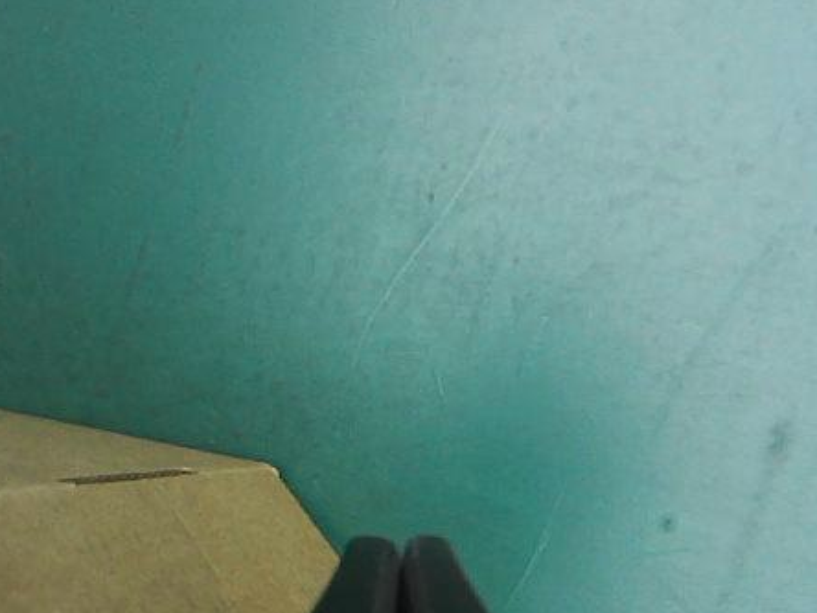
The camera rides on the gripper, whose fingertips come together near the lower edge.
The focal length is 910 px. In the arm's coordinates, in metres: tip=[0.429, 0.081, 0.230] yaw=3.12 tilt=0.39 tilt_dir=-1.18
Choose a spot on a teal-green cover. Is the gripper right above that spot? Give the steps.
Teal-green cover: at (630, 242)
Going straight down, the gripper lands at: (470, 473)
Gap right in the image ≈ 0.044 m
Gap up in the image ≈ 0.069 m
Image right, in the arm's axes = (cos(yaw), sin(yaw)) = (cos(3.12), sin(3.12)) = (-1.000, 0.022)
Image up, in the arm's axes = (-sin(yaw), cos(yaw)) = (-0.022, -1.000)
Move = gap right · image right + gap up · image up = 0.044 · (-1.000, 0.022) + 0.069 · (-0.022, -1.000) = (-0.046, -0.068) m
New position = tip + move = (0.429, 0.081) + (-0.046, -0.068) = (0.383, 0.013) m
Length of the move = √((-0.046)² + (-0.068)²) = 0.082 m
Lined up (within 0.02 m)? 0.082 ≥ 0.02, so no
